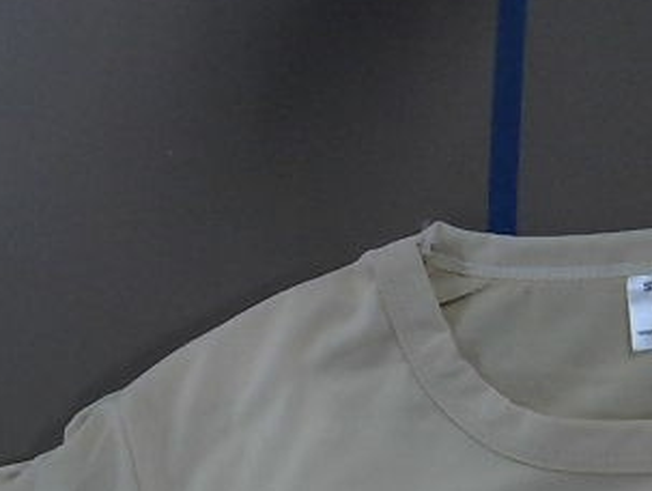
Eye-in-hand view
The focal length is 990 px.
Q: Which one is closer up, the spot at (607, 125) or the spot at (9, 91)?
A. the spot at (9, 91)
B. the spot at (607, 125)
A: B
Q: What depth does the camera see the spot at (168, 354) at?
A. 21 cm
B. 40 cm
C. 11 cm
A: B
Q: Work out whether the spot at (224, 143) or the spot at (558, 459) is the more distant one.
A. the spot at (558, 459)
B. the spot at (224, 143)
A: B
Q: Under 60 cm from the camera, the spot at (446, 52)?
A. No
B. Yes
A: B
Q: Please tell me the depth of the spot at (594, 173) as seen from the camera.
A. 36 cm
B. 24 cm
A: A
